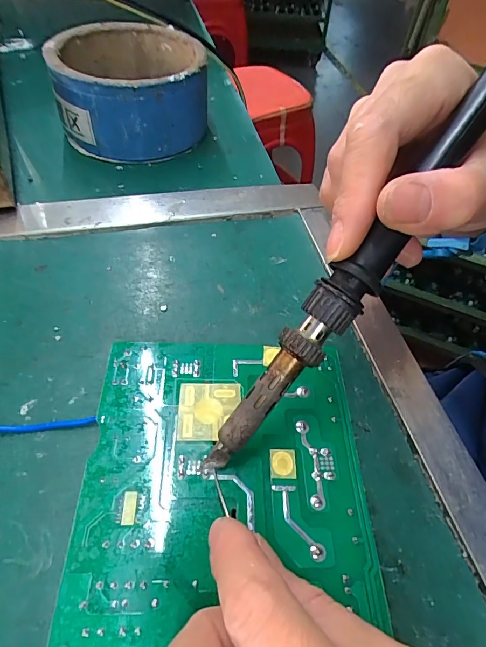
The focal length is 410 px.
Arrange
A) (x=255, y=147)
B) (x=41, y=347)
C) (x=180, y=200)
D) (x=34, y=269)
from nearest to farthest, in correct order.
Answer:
(x=41, y=347) < (x=34, y=269) < (x=180, y=200) < (x=255, y=147)

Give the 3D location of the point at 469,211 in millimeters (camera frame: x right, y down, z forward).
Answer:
(74, -37, 132)

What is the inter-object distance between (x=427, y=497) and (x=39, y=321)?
0.736ft

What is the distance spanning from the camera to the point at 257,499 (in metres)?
0.161

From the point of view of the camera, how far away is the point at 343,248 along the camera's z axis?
0.478ft

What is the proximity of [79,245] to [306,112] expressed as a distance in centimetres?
106.3

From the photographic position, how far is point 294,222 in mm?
301

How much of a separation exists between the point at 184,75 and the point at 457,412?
329 mm

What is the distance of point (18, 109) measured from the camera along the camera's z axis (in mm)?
371

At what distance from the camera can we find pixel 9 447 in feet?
0.625

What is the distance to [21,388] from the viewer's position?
0.209m

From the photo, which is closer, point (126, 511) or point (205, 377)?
point (126, 511)

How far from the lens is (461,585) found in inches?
6.51

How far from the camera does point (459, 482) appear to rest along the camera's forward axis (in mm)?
186

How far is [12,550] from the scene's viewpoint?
16.4cm

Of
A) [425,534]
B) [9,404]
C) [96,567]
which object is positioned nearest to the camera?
[96,567]

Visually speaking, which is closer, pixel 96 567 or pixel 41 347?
pixel 96 567

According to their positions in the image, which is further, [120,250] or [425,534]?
[120,250]

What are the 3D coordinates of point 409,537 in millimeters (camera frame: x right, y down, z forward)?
(72, 93, 177)

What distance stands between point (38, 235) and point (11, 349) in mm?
90

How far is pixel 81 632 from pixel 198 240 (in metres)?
0.220

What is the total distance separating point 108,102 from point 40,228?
10.2 cm

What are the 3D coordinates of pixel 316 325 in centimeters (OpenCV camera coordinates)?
(2.8, 0.1, 15.3)
